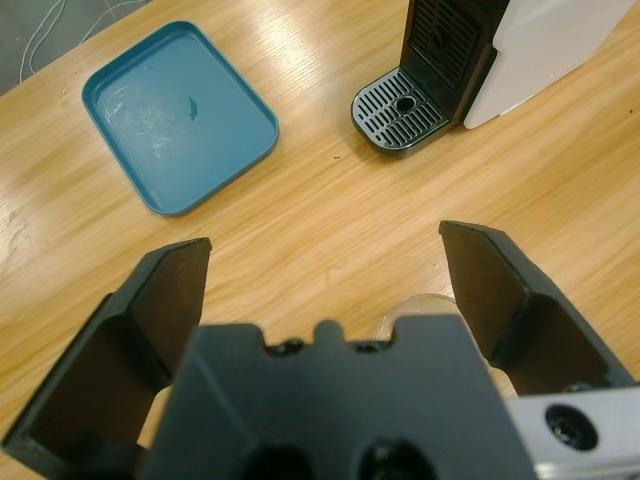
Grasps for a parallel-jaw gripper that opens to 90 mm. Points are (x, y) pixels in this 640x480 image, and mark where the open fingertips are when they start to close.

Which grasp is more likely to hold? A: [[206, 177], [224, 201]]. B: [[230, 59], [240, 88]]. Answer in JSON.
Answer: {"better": "A", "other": "too_narrow"}

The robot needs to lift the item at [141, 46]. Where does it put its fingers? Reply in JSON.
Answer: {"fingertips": [[225, 80], [244, 67]]}

